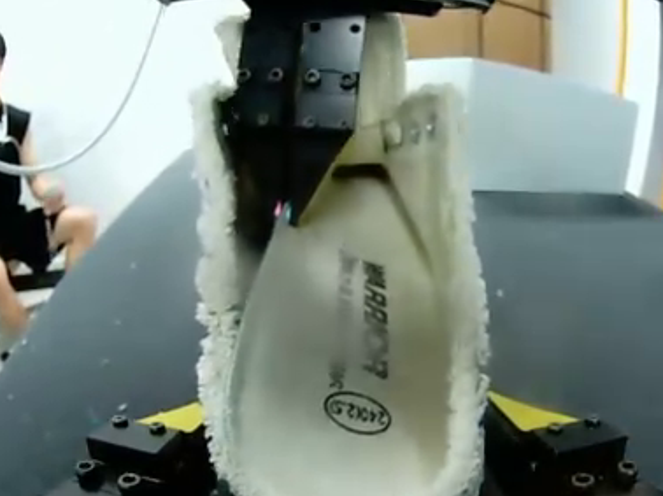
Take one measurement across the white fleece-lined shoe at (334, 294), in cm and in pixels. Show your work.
Physical span ≈ 7.9 cm
Endpoints: (201, 297), (485, 292)
Apparent span = √((485 − 201)² + (297 − 292)²) = 284 px
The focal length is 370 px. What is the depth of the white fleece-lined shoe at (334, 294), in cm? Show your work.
Distance from the camera = focal length × physical span ÷ apparent span = 370 × 7.9 ÷ 284 = 10.3 cm
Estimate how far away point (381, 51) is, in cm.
12.9
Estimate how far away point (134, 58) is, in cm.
114.0
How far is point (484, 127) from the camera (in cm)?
35.3
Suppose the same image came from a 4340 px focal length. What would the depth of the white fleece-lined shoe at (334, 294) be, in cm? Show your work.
Distance from the camera = focal length × physical span ÷ apparent span = 4340 × 7.9 ÷ 284 = 120.7 cm
